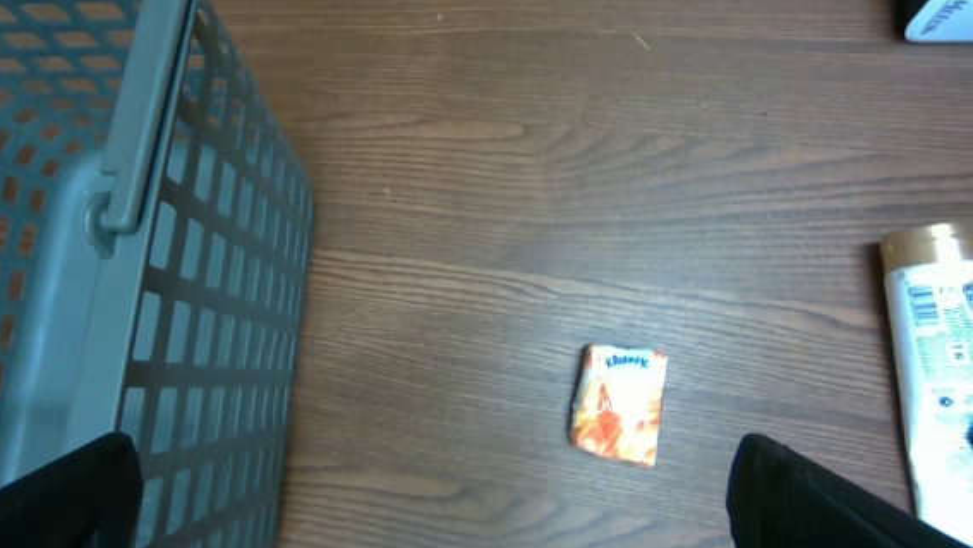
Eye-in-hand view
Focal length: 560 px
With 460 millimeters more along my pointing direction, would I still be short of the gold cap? no
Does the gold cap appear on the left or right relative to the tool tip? right
